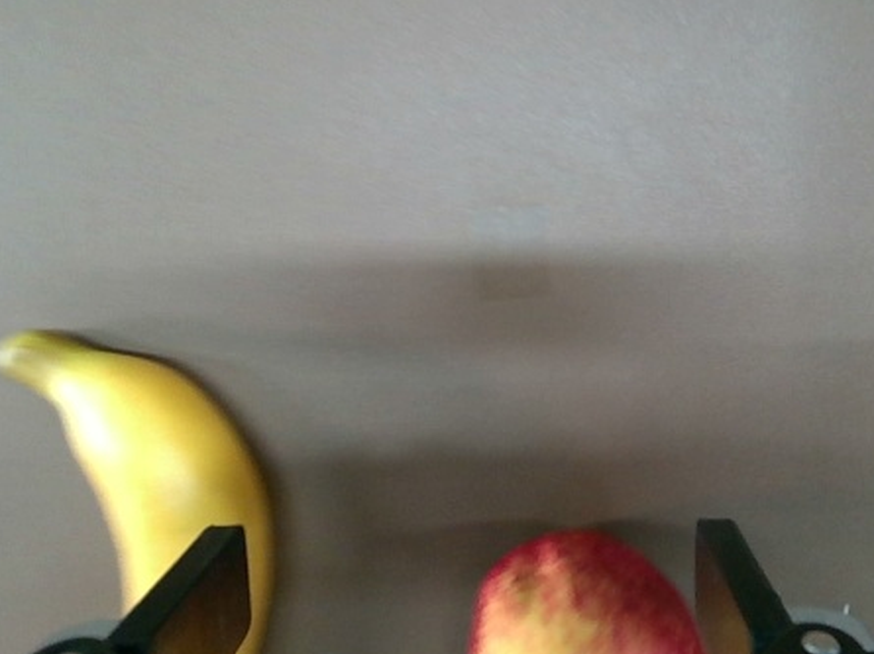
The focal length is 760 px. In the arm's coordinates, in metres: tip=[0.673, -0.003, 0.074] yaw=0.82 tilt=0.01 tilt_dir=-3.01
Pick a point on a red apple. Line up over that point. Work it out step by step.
Red apple: at (582, 631)
Spot straight below the gripper: (495, 424)
Gap right in the picture ~ 0.024 m
Gap up in the picture ~ -0.039 m
Picture right, in the arm's axes = (cos(yaw), sin(yaw)) = (cos(0.82), sin(0.82)) = (0.682, 0.731)
Picture up, in the arm's axes = (-sin(yaw), cos(yaw)) = (-0.731, 0.682)
Move = gap right * picture right + gap up * picture up = 0.024 * (0.682, 0.731) + (-0.039) * (-0.731, 0.682) = (0.045, -0.009) m
New position = tip + move = (0.673, -0.003) + (0.045, -0.009) = (0.718, -0.012) m
Distance to move = sqrt(0.045**2 + (-0.009)**2) = 0.046 m
Lined up already (within 0.02 m)? 0.046 >= 0.02, so no
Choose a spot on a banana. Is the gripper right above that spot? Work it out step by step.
Banana: at (171, 470)
Spot straight below the gripper: (495, 424)
Gap right in the picture ~ -0.092 m
Gap up in the picture ~ -0.004 m
Picture right, in the arm's axes = (cos(yaw), sin(yaw)) = (cos(0.82), sin(0.82)) = (0.682, 0.731)
Picture up, in the arm's axes = (-sin(yaw), cos(yaw)) = (-0.731, 0.682)
Move = gap right * picture right + gap up * picture up = -0.092 * (0.682, 0.731) + (-0.004) * (-0.731, 0.682) = (-0.060, -0.070) m
New position = tip + move = (0.673, -0.003) + (-0.060, -0.070) = (0.613, -0.073) m
Distance to move = sqrt((-0.060)**2 + (-0.070)**2) = 0.092 m
Lined up (within 0.02 m)? 0.092 >= 0.02, so no
